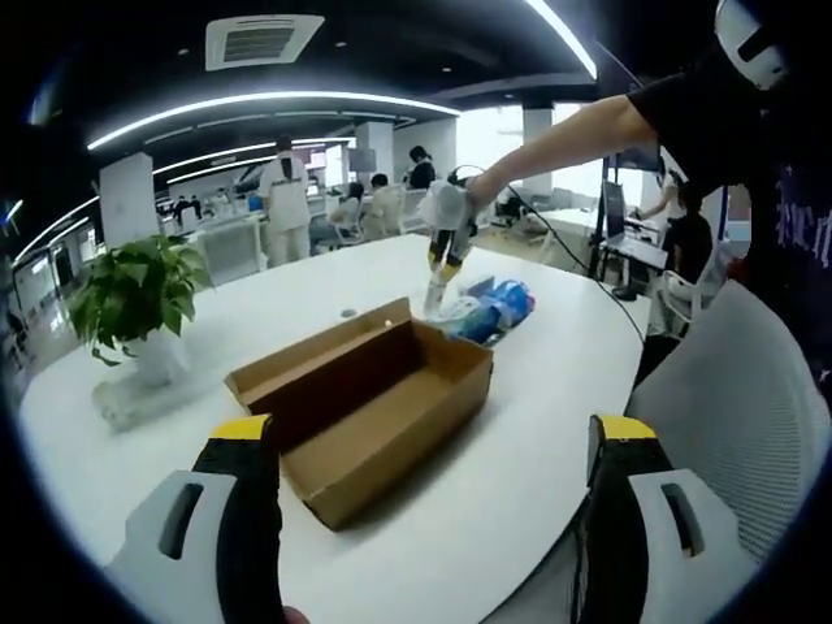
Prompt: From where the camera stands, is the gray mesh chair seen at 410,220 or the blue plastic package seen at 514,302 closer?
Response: The blue plastic package.

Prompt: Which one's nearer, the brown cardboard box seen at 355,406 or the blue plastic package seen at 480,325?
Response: The brown cardboard box.

